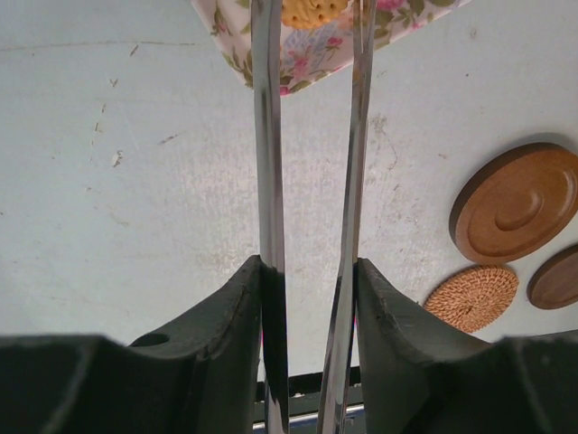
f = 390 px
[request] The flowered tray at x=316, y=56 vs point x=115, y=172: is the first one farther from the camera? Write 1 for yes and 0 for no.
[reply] 0
